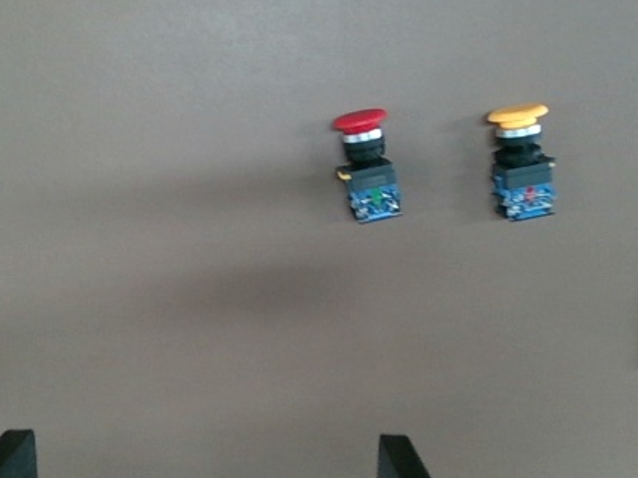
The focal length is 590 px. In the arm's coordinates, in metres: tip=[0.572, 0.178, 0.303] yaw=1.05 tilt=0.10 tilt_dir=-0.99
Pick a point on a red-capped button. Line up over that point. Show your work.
Red-capped button: pixel (367, 163)
Going straight down, the gripper lands at: (250, 232)
Error right in the picture ≈ 0.086 m
Error up in the picture ≈ 0.055 m
Picture right, in the arm's axes = (cos(yaw), sin(yaw)) = (cos(1.05), sin(1.05)) = (0.498, 0.867)
Picture up, in the arm's axes = (-sin(yaw), cos(yaw)) = (-0.867, 0.498)
Move = error right × picture right + error up × picture up = 0.086 × (0.498, 0.867) + 0.055 × (-0.867, 0.498) = (-0.005, 0.102) m
New position = tip + move = (0.572, 0.178) + (-0.005, 0.102) = (0.567, 0.280) m
Distance to move = √((-0.005)² + 0.102²) = 0.102 m
Lined up already (within 0.02 m)? 0.102 ≥ 0.02, so no
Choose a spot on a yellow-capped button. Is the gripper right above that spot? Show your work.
Yellow-capped button: pixel (519, 158)
Going straight down, the gripper lands at: (250, 232)
Error right in the picture ≈ 0.194 m
Error up in the picture ≈ 0.057 m
Picture right, in the arm's axes = (cos(yaw), sin(yaw)) = (cos(1.05), sin(1.05)) = (0.498, 0.867)
Picture up, in the arm's axes = (-sin(yaw), cos(yaw)) = (-0.867, 0.498)
Move = error right × picture right + error up × picture up = 0.194 × (0.498, 0.867) + 0.057 × (-0.867, 0.498) = (0.047, 0.197) m
New position = tip + move = (0.572, 0.178) + (0.047, 0.197) = (0.619, 0.375) m
Distance to move = √(0.047² + 0.197²) = 0.203 m
Lined up (within 0.02 m)? 0.203 ≥ 0.02, so no
